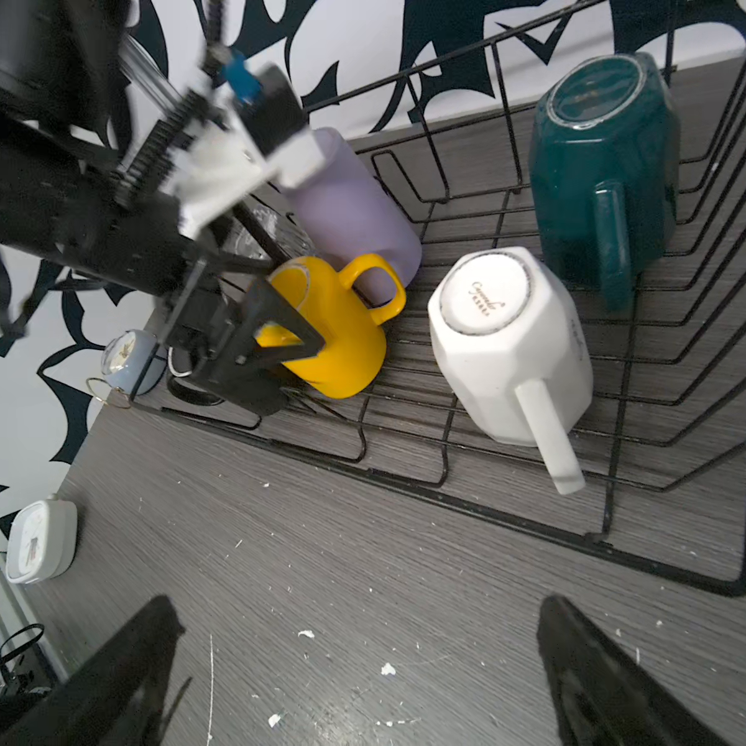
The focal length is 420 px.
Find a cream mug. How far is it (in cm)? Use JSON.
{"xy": [506, 349], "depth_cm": 20.0}
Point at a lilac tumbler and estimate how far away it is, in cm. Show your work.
Location: (350, 207)
Opposite edges: (314, 245), (382, 191)
Span in the image = √((382 - 314)² + (245 - 191)²) = 87 px
Actual span ≈ 7.0 cm
Depth = focal length × actual span / span in the image = 420 × 7.0 / 87 = 33.8 cm
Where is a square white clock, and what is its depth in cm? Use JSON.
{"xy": [40, 539], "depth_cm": 53.7}
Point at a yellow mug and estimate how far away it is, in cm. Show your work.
Location: (338, 336)
Opposite edges: (335, 269), (354, 395)
Span in the image = √((354 - 335)² + (395 - 269)²) = 127 px
Actual span ≈ 10.2 cm
Depth = focal length × actual span / span in the image = 420 × 10.2 / 127 = 33.7 cm
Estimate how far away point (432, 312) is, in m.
0.226
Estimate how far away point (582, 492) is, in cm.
27.5
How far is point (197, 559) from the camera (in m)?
0.431
